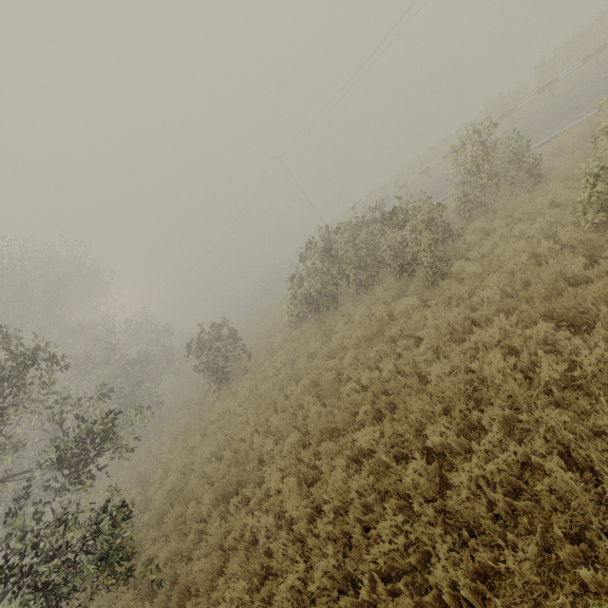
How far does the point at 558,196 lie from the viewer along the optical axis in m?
8.73

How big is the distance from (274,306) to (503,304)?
849 inches

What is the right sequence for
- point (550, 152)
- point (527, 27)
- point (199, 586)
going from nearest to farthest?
point (199, 586) → point (550, 152) → point (527, 27)

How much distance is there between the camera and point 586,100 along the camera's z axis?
12891mm

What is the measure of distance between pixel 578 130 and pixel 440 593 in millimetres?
13759

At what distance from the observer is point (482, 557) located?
369 cm

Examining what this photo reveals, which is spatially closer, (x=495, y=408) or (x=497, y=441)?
(x=497, y=441)

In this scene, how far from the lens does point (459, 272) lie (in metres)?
9.06

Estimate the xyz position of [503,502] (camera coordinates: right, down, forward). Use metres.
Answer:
(2.60, 2.58, 3.96)

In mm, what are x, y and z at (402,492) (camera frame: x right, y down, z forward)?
(1611, 3089, 4980)

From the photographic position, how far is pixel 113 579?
5285mm

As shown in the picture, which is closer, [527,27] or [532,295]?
[532,295]

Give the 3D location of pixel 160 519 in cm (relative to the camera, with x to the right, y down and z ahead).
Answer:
(-464, 694, 980)

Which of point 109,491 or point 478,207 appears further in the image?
point 478,207

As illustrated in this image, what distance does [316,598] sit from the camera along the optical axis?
439cm

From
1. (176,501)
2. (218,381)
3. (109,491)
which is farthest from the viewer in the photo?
(218,381)

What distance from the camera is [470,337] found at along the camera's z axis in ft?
21.5
